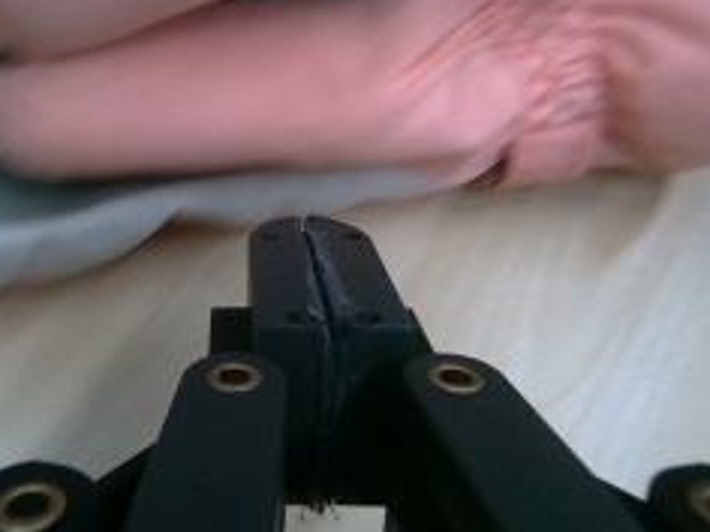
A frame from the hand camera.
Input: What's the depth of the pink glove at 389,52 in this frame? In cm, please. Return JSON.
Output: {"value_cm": 12.9}
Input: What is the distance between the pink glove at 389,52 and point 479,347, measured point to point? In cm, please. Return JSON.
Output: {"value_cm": 6.8}
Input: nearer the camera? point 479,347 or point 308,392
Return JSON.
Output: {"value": "point 308,392"}
